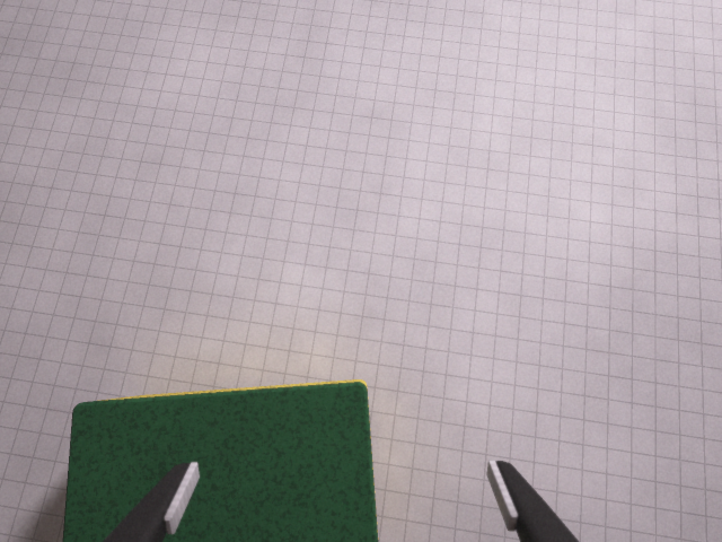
Within 1.7 centimetres, is the end effector aimed at the sponge located at (243, 457)?
A) No
B) Yes
A
How far must the end effector travel sideways and vertically to aim directly at pixel (426, 318)?
A) right 3.2 centimetres and up 0.6 centimetres
B) left 3.2 centimetres and up 0.6 centimetres
A
Under 4.9 centimetres from my fingertips to pixel (108, 350)?
A) Yes
B) No
B
What's the lateral misalignment of pixel (280, 16) relative to the jaws?
A) right 3.3 centimetres
B) left 3.3 centimetres
B
wrist view, fingers at pixel (280, 16), up or down?
A) down
B) up
B
How much approach distance remains between the fingertips and the sponge located at (243, 457)?
1.8 centimetres
Give the along-axis distance from the fingertip plane to pixel (426, 318).
A) 4.0 centimetres
B) 13.4 centimetres
C) 7.3 centimetres
C
